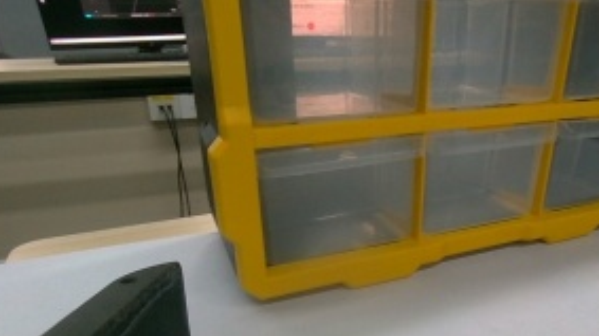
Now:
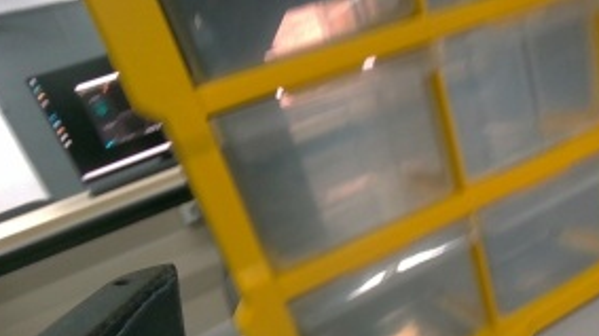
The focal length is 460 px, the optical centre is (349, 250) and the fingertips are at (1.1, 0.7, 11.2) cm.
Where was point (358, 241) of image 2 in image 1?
[327, 122]
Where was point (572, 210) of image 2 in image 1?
[507, 171]
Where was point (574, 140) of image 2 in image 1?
[522, 105]
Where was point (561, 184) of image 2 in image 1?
[502, 139]
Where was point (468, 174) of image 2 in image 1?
[431, 103]
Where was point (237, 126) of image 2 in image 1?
out of view
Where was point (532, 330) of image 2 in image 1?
[444, 253]
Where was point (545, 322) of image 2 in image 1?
[456, 250]
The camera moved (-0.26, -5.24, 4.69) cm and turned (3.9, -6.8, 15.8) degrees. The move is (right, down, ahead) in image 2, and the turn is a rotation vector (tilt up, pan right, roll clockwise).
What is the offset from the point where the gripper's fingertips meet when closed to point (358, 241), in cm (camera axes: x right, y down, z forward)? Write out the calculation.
Match in image 1: (327, 122)
Lens distortion: small
Without the rotation = (327, 122) rotated by (-3.9, 6.8, -15.8) degrees = (352, 158)
Shift in y = 158 − 241 = -83 px
Pixels from centre = 158 − 250 = -92 px
Depth = (focal length × move down − pixels from centre × move ahead) ÷ shift = (460 × (-5.24) − (-92) × 4.69) ÷ (-83) = (-2410.4 − (-431.48)) ÷ (-83) = -1978.92 ÷ (-83) = 23.8 cm
Right of the camera = (x − centre x) × depth ÷ focal length = (358 − 349) × 23.8 ÷ 460 = 0.5 cm
Down from the camera = (y − centre y) × depth ÷ focal length = (241 − 250) × 23.8 ÷ 460 = -0.5 cm
Offset = (right, down, depth) − fingertips = (0.5, -0.5, 23.8) − (1.1, 0.7, 11.2) = (-0.6, -1.2, 12.6) cm
Would the fingertips close on that exact spot? no
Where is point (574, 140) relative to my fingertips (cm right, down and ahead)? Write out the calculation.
Match in image 1: (522, 105)
Lens distortion: small
Without the rotation = (522, 105) rotated by (-3.9, 6.8, -15.8) degrees = (538, 83)
Shift in y = 83 − 140 = -57 px
Pixels from centre = 83 − 250 = -167 px
Depth = (focal length × move down − pixels from centre × move ahead) ÷ shift = (460 × (-5.24) − (-167) × 4.69) ÷ (-57) = (-2410.4 − (-783.23)) ÷ (-57) = -1627.17 ÷ (-57) = 28.5 cm
Right of the camera = (x − centre x) × depth ÷ focal length = (574 − 349) × 28.5 ÷ 460 = 13.9 cm
Down from the camera = (y − centre y) × depth ÷ focal length = (140 − 250) × 28.5 ÷ 460 = -6.8 cm
Offset = (right, down, depth) − fingertips = (13.9, -6.8, 28.5) − (1.1, 0.7, 11.2) = (12.8, -7.5, 17.3) cm
Would the fingertips close on that exact spot? no
